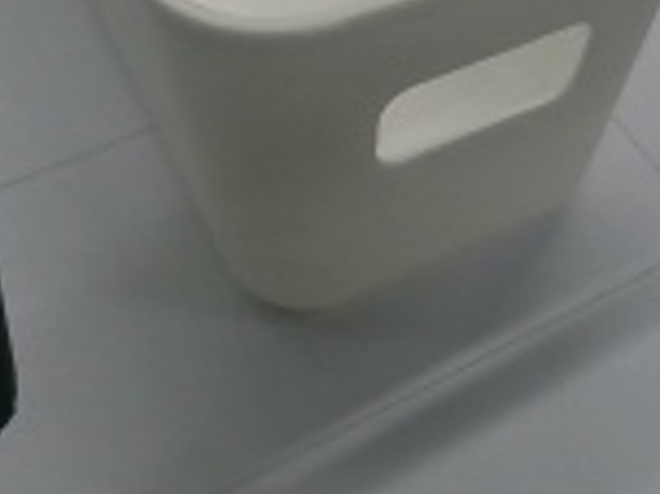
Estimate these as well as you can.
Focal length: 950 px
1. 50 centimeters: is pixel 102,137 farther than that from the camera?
no
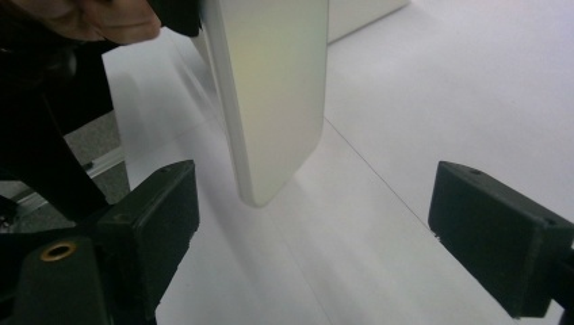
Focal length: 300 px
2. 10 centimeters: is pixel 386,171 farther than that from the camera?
yes
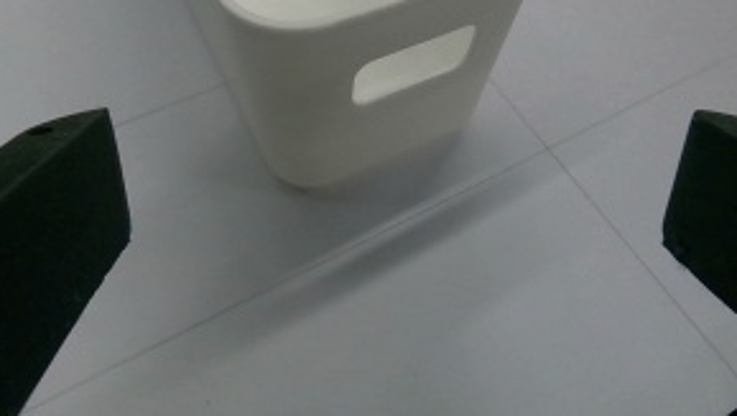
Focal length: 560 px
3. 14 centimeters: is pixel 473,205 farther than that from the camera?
yes
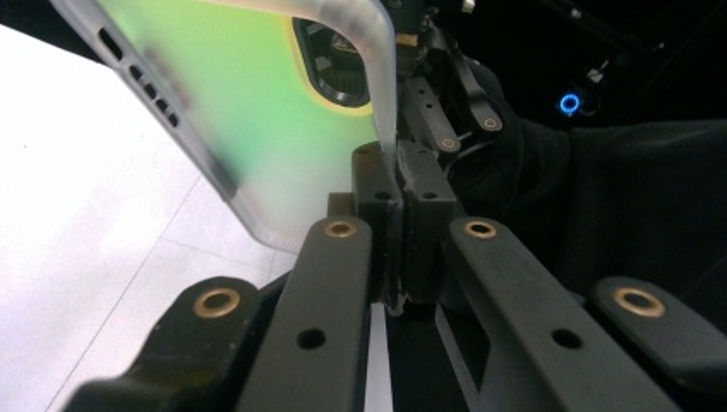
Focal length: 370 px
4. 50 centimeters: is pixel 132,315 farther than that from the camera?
no
